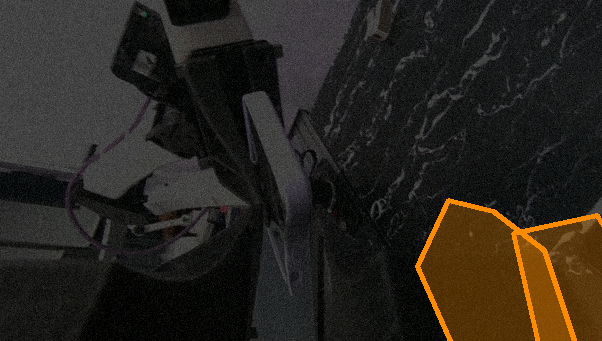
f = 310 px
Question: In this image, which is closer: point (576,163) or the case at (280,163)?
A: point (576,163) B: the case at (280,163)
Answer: B: the case at (280,163)

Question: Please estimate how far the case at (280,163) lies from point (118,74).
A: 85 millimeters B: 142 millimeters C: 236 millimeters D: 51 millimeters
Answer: C: 236 millimeters

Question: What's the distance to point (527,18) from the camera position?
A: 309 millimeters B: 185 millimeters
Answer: A: 309 millimeters

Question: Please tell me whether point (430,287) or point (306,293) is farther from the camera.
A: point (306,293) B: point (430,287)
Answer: A: point (306,293)

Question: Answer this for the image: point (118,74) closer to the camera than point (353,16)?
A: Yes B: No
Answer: A: Yes

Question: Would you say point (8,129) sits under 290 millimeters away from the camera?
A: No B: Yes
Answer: A: No

